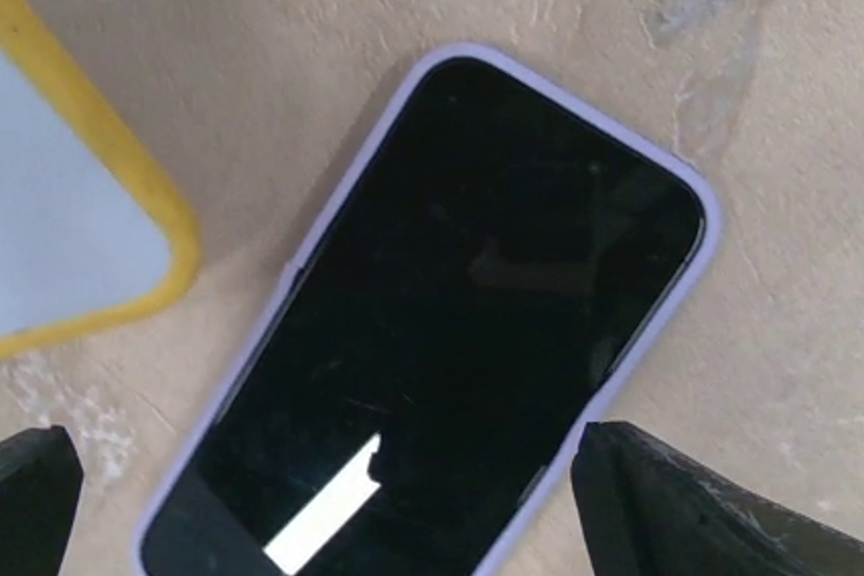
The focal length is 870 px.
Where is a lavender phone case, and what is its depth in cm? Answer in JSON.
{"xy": [706, 222], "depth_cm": 18.0}
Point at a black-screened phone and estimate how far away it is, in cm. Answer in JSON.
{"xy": [437, 376], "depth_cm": 19.3}
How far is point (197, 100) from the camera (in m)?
0.21
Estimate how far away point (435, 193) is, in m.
0.19
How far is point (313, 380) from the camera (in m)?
0.20
